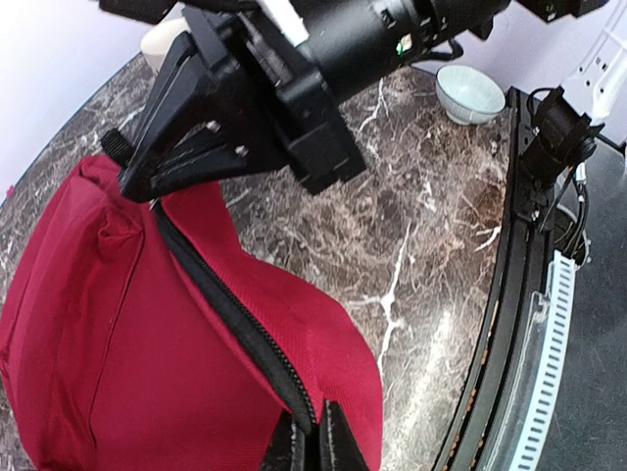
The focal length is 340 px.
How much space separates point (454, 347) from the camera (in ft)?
1.04

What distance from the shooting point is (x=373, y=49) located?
0.11 meters

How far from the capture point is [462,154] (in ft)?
1.42

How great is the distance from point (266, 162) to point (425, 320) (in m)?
0.26

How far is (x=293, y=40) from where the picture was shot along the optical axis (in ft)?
0.33

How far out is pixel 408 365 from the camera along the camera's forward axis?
0.31 m

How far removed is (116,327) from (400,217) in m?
0.32

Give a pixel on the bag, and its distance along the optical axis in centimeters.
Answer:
(147,343), 21.8 centimeters

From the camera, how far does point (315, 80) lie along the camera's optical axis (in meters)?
0.09

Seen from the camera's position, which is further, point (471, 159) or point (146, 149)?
point (471, 159)

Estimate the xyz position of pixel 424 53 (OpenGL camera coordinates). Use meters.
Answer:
(0.051, 0.078, -0.123)

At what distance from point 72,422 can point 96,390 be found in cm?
3.3

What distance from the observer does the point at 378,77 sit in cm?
12.2

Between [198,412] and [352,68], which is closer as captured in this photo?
[352,68]

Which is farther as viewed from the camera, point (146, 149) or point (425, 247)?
point (425, 247)

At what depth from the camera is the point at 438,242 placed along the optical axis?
1.221 feet

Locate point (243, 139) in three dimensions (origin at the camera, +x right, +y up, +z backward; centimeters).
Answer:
(-2.5, 3.9, -13.0)

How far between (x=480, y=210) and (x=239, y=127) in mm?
370
